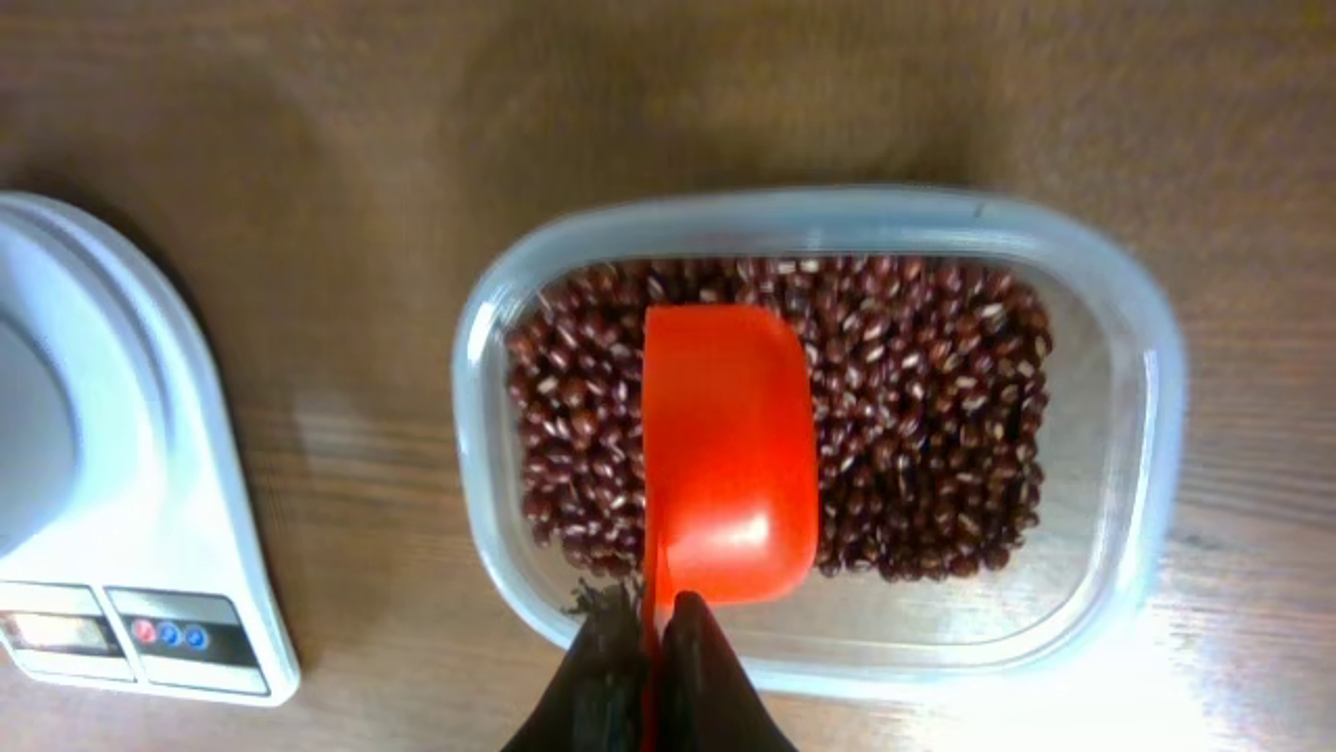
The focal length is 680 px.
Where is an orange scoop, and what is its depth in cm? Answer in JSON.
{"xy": [725, 397], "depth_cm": 10.8}
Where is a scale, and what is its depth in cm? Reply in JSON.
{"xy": [136, 596], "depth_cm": 28.9}
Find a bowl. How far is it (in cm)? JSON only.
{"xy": [846, 619], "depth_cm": 24.3}
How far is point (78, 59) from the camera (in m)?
0.252
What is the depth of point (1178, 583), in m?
0.215
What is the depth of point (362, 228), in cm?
24.4
